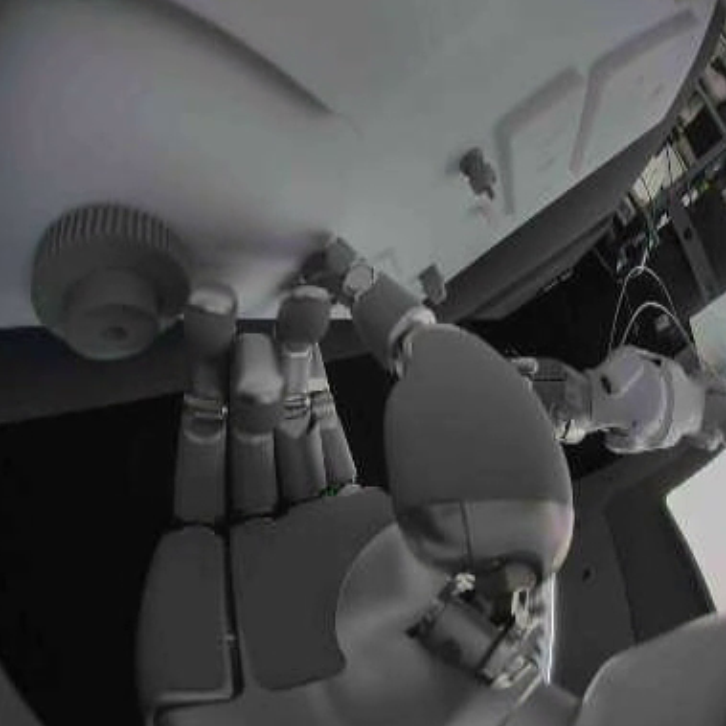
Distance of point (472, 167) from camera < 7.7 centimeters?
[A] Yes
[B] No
[B] No
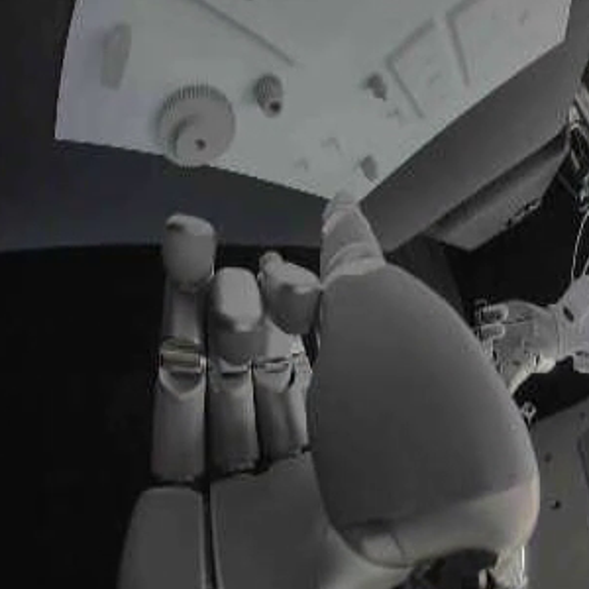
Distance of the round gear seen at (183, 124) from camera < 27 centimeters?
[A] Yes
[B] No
[A] Yes
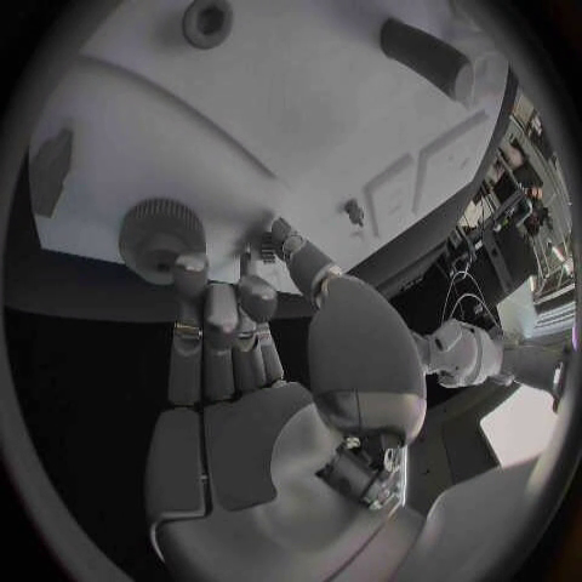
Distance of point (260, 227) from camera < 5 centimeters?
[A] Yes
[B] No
[B] No
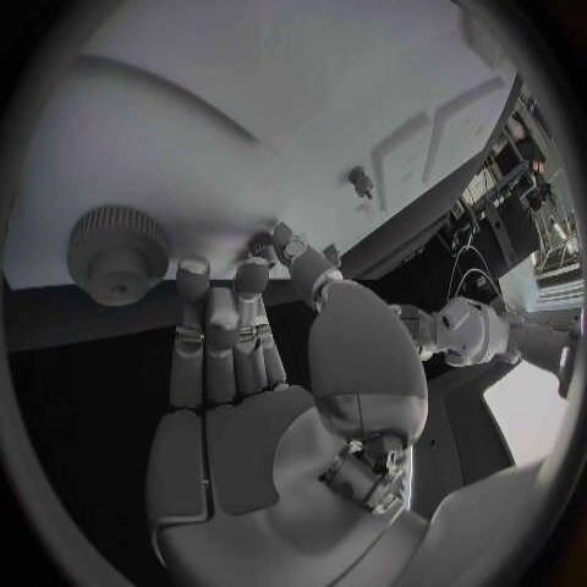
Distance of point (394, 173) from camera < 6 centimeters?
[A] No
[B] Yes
[A] No
